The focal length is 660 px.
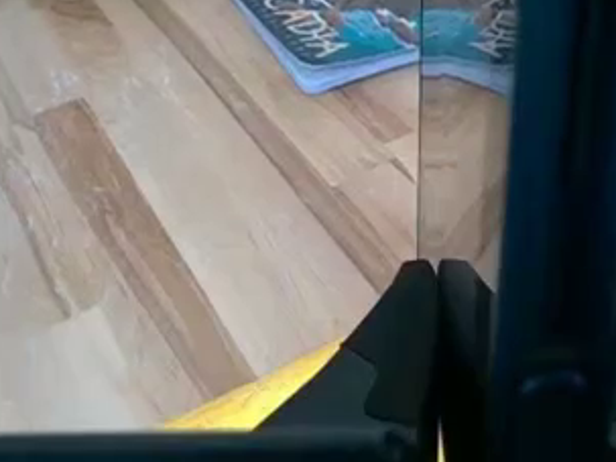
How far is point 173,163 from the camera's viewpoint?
409mm

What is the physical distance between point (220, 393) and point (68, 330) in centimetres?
8.4

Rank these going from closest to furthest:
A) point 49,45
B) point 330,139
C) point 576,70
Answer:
point 576,70, point 330,139, point 49,45

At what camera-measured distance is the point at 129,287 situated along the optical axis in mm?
347

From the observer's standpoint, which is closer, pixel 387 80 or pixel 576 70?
pixel 576 70

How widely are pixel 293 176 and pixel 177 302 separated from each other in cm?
10.1

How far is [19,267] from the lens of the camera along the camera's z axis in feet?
1.188

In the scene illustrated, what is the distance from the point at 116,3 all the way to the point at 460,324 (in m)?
0.529

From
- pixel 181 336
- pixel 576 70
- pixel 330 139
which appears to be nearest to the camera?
pixel 576 70

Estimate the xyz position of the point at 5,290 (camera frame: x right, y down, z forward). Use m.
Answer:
(-0.147, 0.028, 0.353)

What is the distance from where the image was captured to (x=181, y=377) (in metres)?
0.310

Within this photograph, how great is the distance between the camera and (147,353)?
32.0 centimetres

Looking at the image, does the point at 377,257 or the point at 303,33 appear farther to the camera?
the point at 303,33

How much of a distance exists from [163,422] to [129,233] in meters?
0.115

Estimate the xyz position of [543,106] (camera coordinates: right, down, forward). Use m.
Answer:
(0.017, -0.009, 0.046)

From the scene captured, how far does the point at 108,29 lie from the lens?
518 millimetres

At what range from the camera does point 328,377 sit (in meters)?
0.068

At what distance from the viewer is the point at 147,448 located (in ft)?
0.121

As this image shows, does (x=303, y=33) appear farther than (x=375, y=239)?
Yes

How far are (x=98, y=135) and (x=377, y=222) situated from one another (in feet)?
0.623

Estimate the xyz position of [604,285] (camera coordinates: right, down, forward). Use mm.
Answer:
(23, 4, 50)

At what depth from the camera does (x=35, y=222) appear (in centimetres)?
38.3

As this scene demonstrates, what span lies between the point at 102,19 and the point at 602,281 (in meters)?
0.537
